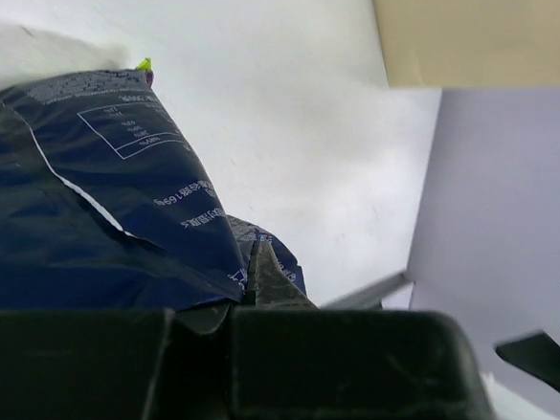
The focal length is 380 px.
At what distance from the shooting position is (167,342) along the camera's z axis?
1.52 inches

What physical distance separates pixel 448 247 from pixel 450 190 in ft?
0.42

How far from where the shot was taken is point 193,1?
0.930 ft

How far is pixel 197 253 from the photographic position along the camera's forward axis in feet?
0.38

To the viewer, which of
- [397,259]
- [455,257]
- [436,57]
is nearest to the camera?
[436,57]

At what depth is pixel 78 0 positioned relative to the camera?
22.1cm

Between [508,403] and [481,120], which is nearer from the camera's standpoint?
[508,403]

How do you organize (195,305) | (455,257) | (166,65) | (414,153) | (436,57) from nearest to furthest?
1. (195,305)
2. (166,65)
3. (436,57)
4. (414,153)
5. (455,257)

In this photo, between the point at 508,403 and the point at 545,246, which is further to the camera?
the point at 545,246

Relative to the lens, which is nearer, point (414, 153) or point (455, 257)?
point (414, 153)

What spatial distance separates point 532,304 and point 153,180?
0.86 meters

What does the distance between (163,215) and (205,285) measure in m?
0.04

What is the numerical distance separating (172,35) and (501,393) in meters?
0.63

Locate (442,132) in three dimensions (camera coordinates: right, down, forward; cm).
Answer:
(36.2, -17.3, 84.3)

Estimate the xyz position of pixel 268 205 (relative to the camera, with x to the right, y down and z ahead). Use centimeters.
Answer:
(-1.3, -0.5, 41.0)

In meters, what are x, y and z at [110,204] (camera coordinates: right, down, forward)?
(-0.060, -0.002, 0.130)

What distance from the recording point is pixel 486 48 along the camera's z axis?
0.45 meters

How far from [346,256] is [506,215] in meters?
0.42

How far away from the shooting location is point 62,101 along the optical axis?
0.18 m

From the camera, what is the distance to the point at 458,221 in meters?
0.84

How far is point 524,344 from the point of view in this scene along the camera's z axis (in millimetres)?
339

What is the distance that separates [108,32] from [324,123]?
0.28 m

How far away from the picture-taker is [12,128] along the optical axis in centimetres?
17.2
